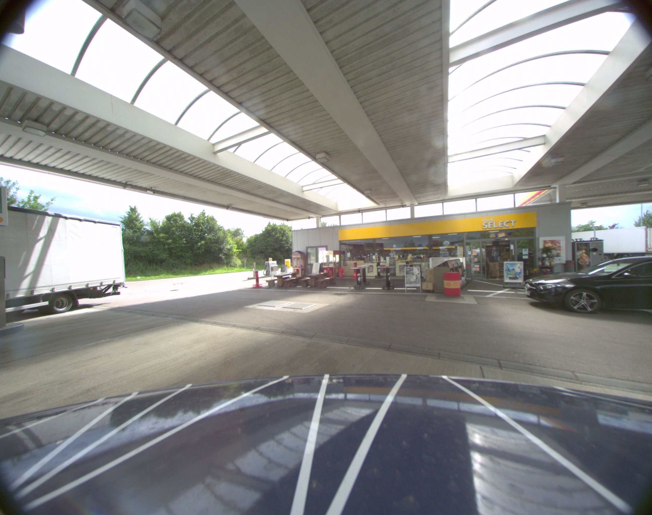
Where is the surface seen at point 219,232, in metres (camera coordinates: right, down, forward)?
(-15.52, -3.88, 32.85)

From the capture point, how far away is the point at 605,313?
628cm

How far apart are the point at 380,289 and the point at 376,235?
17.1 feet

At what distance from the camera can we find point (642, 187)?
1181 centimetres

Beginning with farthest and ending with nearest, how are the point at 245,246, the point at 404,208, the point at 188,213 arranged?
1. the point at 245,246
2. the point at 188,213
3. the point at 404,208

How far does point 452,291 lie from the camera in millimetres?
8647

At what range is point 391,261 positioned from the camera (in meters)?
15.9

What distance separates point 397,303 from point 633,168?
11.4 metres

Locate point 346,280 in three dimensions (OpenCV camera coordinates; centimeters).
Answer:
(133, 140, 1606)

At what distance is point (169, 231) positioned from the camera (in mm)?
28935

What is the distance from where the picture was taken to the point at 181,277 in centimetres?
2578

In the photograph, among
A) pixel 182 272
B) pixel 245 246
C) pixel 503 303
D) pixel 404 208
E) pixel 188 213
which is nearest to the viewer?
pixel 503 303

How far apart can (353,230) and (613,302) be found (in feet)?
41.5

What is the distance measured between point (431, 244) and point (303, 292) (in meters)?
15.1

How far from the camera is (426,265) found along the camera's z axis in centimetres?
1473

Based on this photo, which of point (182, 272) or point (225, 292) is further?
point (182, 272)

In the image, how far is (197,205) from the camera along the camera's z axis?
1285 cm

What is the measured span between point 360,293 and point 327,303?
2748mm

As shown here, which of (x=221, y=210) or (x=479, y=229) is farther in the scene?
(x=221, y=210)

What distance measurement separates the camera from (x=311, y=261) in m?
18.6

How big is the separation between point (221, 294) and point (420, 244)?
716 inches

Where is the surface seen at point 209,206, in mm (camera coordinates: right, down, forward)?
(-6942, -3156, 13485)

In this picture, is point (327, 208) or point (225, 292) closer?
point (225, 292)
